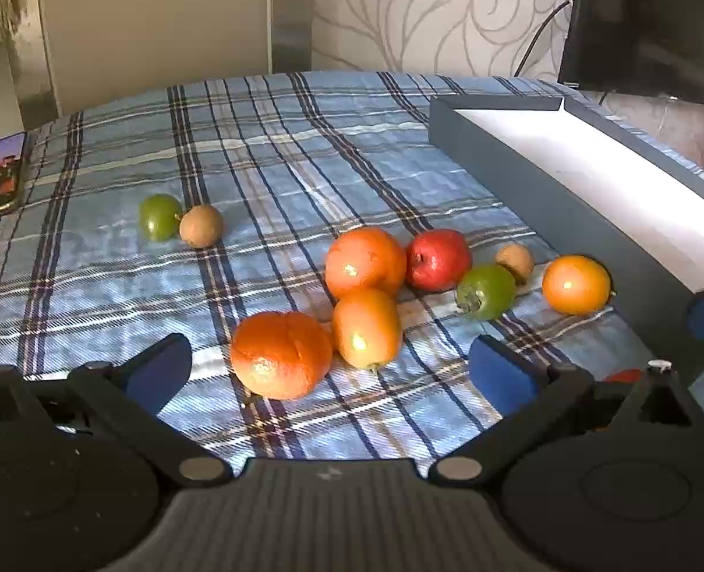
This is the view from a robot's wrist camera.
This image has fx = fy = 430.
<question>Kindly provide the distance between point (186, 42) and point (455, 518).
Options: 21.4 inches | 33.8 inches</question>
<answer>21.4 inches</answer>
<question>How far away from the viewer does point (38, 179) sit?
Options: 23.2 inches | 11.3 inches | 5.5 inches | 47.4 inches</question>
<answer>11.3 inches</answer>
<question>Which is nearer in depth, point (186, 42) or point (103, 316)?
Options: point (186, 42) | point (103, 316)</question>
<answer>point (103, 316)</answer>
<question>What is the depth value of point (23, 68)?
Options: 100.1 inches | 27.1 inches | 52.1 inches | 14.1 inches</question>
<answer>14.1 inches</answer>
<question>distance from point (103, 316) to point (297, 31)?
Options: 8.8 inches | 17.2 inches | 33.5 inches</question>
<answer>17.2 inches</answer>
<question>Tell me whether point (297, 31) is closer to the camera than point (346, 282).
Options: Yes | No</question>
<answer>No</answer>
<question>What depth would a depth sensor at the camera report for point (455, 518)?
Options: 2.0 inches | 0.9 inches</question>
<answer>2.0 inches</answer>
